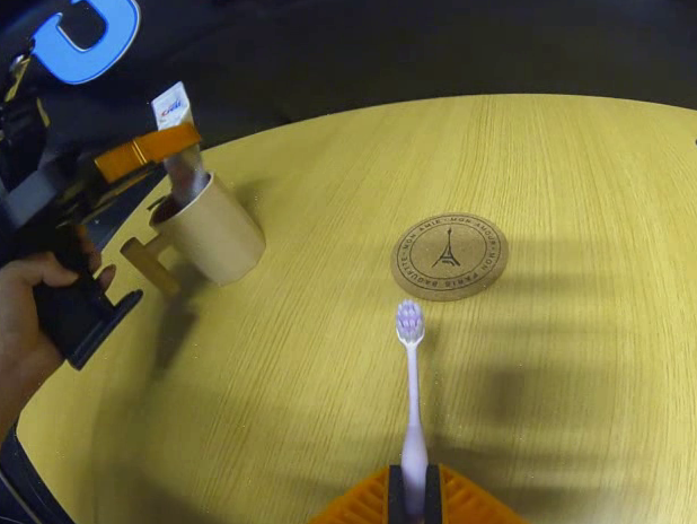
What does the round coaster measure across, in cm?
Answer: 8.5 centimeters
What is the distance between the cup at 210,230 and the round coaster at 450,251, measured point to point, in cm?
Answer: 19.9 centimeters
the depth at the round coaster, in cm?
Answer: 26.2 centimeters
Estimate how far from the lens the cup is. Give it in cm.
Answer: 26.7 centimeters
